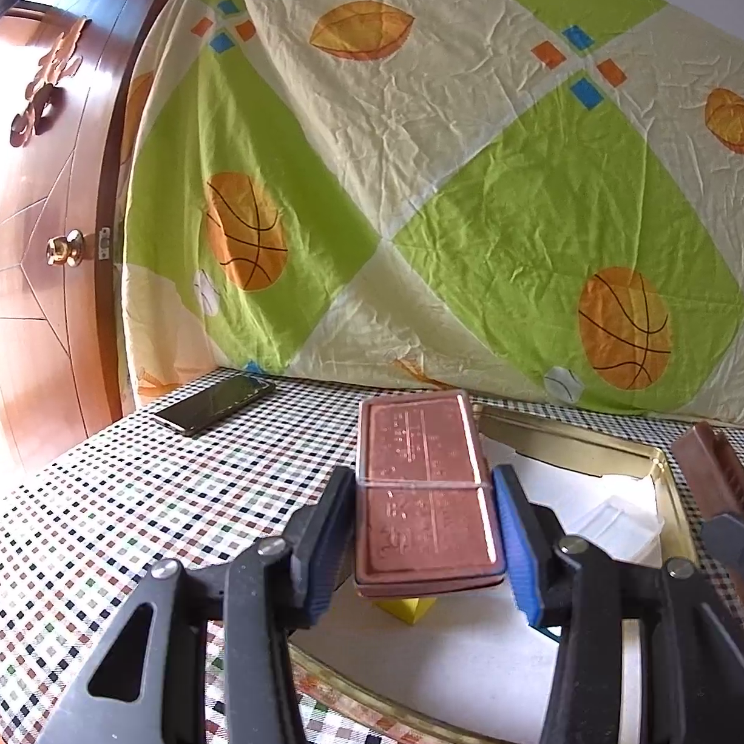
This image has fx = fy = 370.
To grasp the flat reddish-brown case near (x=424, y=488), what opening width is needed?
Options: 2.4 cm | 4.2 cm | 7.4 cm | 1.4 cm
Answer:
4.2 cm
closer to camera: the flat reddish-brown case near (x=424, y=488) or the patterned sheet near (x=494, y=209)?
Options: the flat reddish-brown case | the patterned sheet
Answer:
the flat reddish-brown case
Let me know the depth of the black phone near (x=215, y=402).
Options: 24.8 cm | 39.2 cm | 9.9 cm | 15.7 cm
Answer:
39.2 cm
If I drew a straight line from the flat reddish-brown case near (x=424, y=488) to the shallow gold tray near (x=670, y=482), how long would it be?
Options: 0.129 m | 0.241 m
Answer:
0.241 m
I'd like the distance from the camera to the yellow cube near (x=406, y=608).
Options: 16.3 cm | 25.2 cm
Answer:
16.3 cm
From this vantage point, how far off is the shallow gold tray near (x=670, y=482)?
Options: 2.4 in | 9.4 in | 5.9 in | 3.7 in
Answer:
9.4 in
